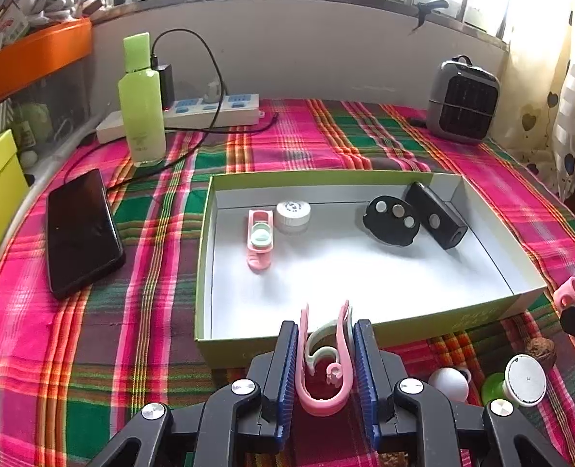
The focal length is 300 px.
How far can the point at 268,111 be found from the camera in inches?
17.70

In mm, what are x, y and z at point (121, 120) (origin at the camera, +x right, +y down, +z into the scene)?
(-258, -174, 385)

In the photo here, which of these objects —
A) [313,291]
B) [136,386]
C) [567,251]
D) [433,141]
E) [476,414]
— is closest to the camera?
[476,414]

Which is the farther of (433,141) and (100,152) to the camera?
(433,141)

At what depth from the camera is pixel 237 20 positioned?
1.500ft

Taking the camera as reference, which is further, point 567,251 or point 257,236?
point 567,251

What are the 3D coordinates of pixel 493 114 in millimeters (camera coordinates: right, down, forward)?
(324, -202, 372)

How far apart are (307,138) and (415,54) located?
1.297 feet

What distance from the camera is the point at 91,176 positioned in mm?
278

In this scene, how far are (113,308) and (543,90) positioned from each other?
88.1 centimetres

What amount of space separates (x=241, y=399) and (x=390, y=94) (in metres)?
0.670

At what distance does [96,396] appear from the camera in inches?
5.33

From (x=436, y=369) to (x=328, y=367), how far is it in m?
0.097

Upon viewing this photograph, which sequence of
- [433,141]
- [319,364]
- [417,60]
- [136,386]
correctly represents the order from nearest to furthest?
1. [319,364]
2. [136,386]
3. [433,141]
4. [417,60]

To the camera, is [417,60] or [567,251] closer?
[567,251]

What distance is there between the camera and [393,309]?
0.614 ft

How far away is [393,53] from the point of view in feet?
1.715

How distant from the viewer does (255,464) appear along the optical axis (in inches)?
4.62

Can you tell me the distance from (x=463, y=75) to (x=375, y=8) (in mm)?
261

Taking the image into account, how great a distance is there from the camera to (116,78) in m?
0.477

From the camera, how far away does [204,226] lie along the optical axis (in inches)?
7.62

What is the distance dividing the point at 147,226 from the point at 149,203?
0.111ft

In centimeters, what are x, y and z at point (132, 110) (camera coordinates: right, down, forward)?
(-17.0, -13.4, 27.4)
